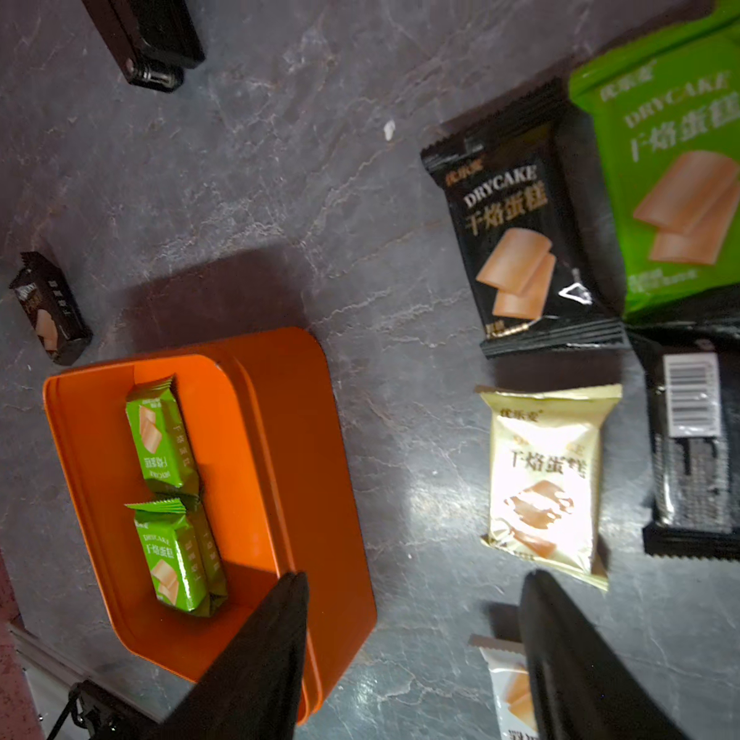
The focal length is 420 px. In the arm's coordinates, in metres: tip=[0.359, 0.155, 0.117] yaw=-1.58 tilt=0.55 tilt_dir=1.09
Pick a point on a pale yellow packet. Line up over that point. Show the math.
Pale yellow packet: pixel (546, 427)
Spot straight below the gripper: (516, 450)
Offset right in the picture ≈ 0.011 m
Offset up in the picture ≈ 0.012 m
Picture right, in the arm's axes = (cos(yaw), sin(yaw)) = (cos(-1.58), sin(-1.58)) = (-0.009, -1.000)
Picture up, in the arm's axes = (-sin(yaw), cos(yaw)) = (1.000, -0.009)
Move = offset right * picture right + offset up * picture up = 0.011 * (-0.009, -1.000) + 0.012 * (1.000, -0.009) = (0.012, -0.011) m
New position = tip + move = (0.359, 0.155) + (0.012, -0.011) = (0.371, 0.144) m
Length of the move = sqrt(0.012^2 + (-0.011)^2) = 0.016 m
Already lined up (within 0.02 m)? 0.016 < 0.02, so yes
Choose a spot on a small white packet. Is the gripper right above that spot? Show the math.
Small white packet: pixel (504, 656)
Spot straight below the gripper: (516, 450)
Offset right in the picture ≈ 0.000 m
Offset up in the picture ≈ -0.098 m
Picture right, in the arm's axes = (cos(yaw), sin(yaw)) = (cos(-1.58), sin(-1.58)) = (-0.009, -1.000)
Picture up, in the arm's axes = (-sin(yaw), cos(yaw)) = (1.000, -0.009)
Move = offset right * picture right + offset up * picture up = 0.000 * (-0.009, -1.000) + (-0.098) * (1.000, -0.009) = (-0.098, 0.001) m
New position = tip + move = (0.359, 0.155) + (-0.098, 0.001) = (0.261, 0.156) m
Length of the move = sqrt((-0.098)^2 + 0.001^2) = 0.098 m
Lined up (within 0.02 m)? 0.098 >= 0.02, so no
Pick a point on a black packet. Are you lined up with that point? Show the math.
Black packet: pixel (496, 171)
Spot straight below the gripper: (516, 450)
Offset right in the picture ≈ -0.012 m
Offset up in the picture ≈ 0.101 m
Picture right, in the arm's axes = (cos(yaw), sin(yaw)) = (cos(-1.58), sin(-1.58)) = (-0.009, -1.000)
Picture up, in the arm's axes = (-sin(yaw), cos(yaw)) = (1.000, -0.009)
Move = offset right * picture right + offset up * picture up = -0.012 * (-0.009, -1.000) + 0.101 * (1.000, -0.009) = (0.101, 0.011) m
New position = tip + move = (0.359, 0.155) + (0.101, 0.011) = (0.460, 0.166) m
Length of the move = sqrt(0.101^2 + 0.011^2) = 0.102 m
Lined up (within 0.02 m)? 0.102 >= 0.02, so no
